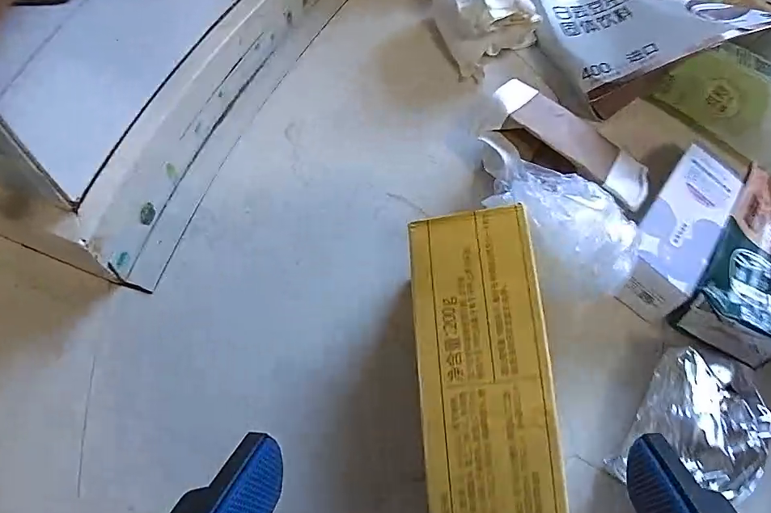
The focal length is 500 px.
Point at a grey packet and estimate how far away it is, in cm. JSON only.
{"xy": [622, 36], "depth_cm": 23.4}
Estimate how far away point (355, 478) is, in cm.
18.5
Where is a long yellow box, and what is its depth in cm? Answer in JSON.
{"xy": [489, 384], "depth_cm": 14.6}
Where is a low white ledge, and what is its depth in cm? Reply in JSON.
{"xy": [158, 128], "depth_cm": 19.1}
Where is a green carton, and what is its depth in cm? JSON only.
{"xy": [751, 287], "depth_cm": 19.5}
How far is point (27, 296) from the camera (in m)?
0.190
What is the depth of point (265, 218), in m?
0.220
